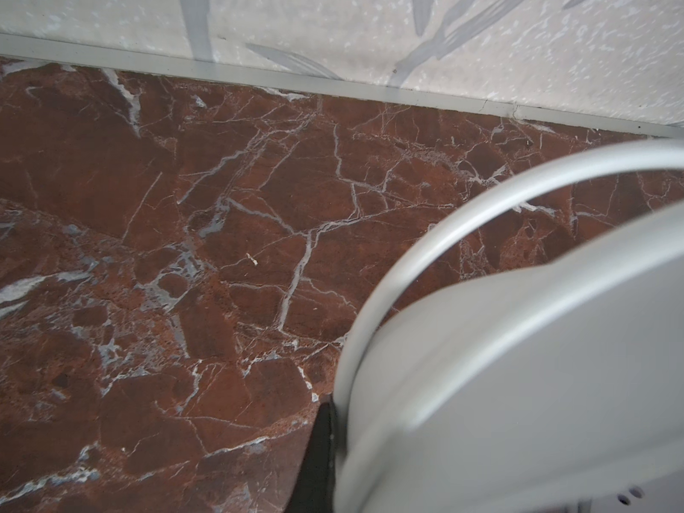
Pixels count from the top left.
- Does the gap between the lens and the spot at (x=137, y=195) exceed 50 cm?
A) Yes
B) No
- B
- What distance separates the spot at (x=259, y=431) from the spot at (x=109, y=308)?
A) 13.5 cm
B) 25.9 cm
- A
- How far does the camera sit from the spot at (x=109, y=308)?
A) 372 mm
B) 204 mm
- B
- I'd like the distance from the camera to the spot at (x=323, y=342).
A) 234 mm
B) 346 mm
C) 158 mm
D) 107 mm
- A
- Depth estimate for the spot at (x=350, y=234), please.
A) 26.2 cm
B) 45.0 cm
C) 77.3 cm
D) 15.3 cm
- A
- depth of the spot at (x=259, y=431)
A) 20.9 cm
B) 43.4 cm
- A
